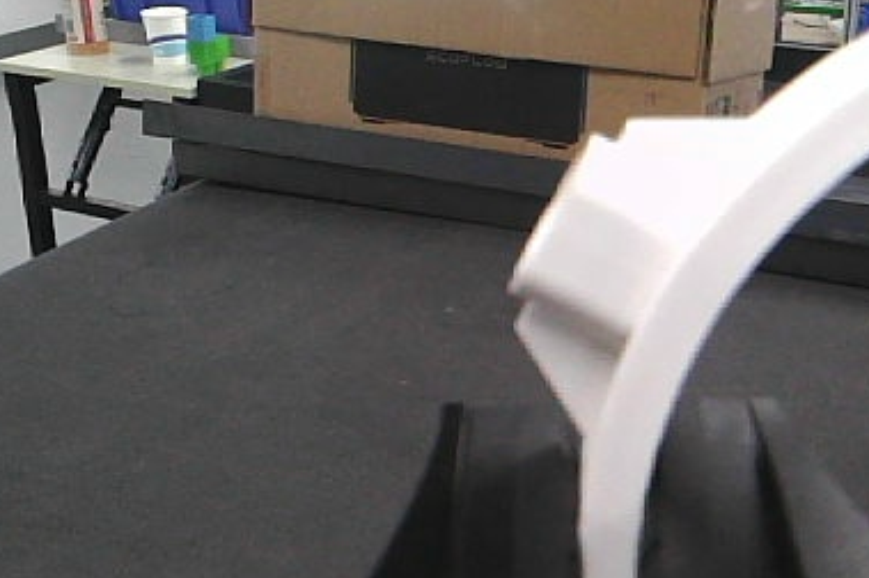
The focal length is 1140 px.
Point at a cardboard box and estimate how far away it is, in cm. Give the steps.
Position in the image: (498, 30)
Opposite edges: (252, 13), (771, 50)
Size in pixels = √((771 − 252)² + (50 − 13)²) = 520 px
Actual size ≈ 50.0 cm
Depth = focal length × actual size / size in pixels = 1140 × 50.0 / 520 = 109.6 cm
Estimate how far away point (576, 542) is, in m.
0.09
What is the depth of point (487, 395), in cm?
77.6
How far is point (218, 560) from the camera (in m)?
0.62
